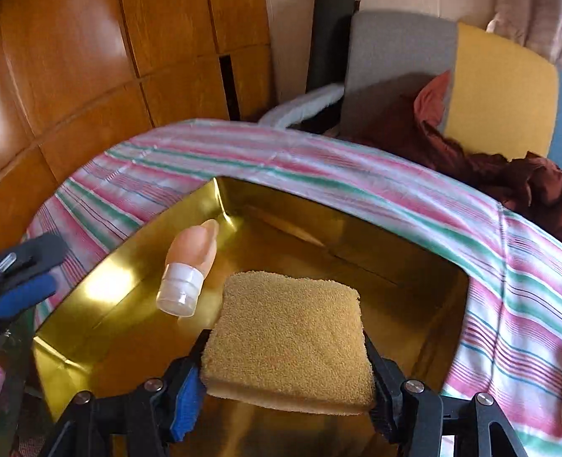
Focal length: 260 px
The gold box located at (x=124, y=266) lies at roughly 221 mm from the camera.
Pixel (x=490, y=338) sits 153 mm from the camera.
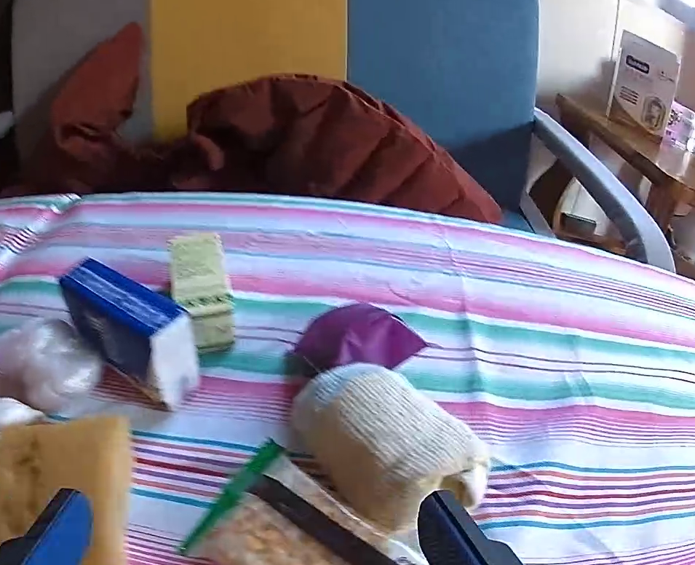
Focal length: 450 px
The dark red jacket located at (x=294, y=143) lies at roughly 496 mm from the camera.
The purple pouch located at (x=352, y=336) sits 203 mm from the camera.
